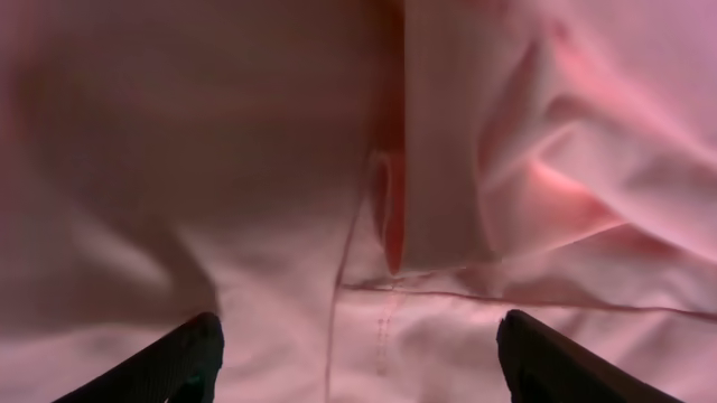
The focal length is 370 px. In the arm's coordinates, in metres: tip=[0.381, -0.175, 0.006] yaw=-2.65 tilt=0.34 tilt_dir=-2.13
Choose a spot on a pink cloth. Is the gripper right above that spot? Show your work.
Pink cloth: at (197, 199)
Where the gripper would land: (343, 300)
Gap right in the picture ≈ -0.036 m
Gap up in the picture ≈ 0.034 m
Picture right, in the arm's axes = (cos(yaw), sin(yaw)) = (cos(-2.65), sin(-2.65)) = (-0.882, -0.472)
Picture up, in the arm's axes = (-sin(yaw), cos(yaw)) = (0.472, -0.882)
Move = gap right × picture right + gap up × picture up = -0.036 × (-0.882, -0.472) + 0.034 × (0.472, -0.882) = (0.048, -0.013) m
New position = tip + move = (0.381, -0.175) + (0.048, -0.013) = (0.429, -0.188) m
Length of the move = √(0.048² + (-0.013)²) = 0.050 m
Lined up (within 0.02 m)? 0.050 ≥ 0.02, so no
